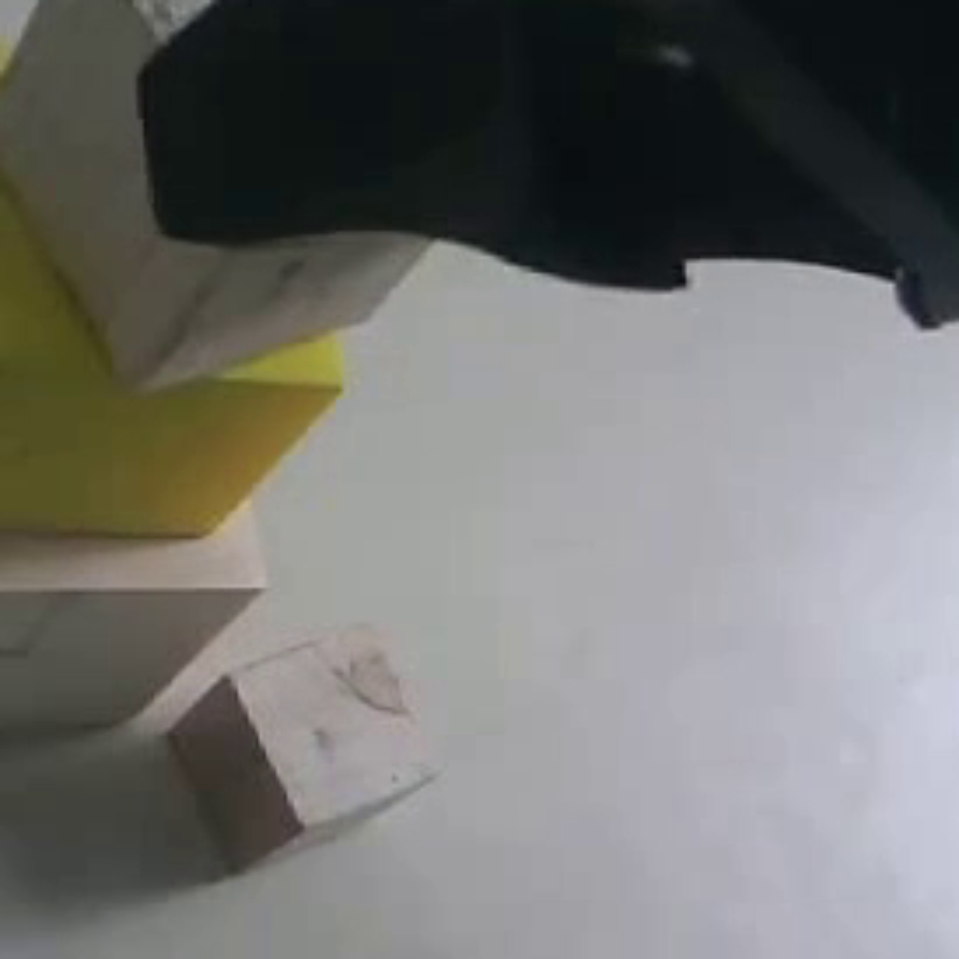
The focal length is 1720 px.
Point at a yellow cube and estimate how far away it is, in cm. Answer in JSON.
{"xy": [22, 435], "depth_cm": 28.4}
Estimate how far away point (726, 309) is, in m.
0.554
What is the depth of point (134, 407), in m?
0.282
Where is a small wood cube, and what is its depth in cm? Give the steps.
Location: (302, 743)
Endpoints: (196, 795), (404, 696)
Size in the image = √((404 − 196)² + (795 − 696)²) = 230 px
Physical size ≈ 5.4 cm
Depth = focal length × physical size ÷ size in the image = 1720 × 5.4 ÷ 230 = 40.4 cm
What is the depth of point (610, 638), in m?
0.481
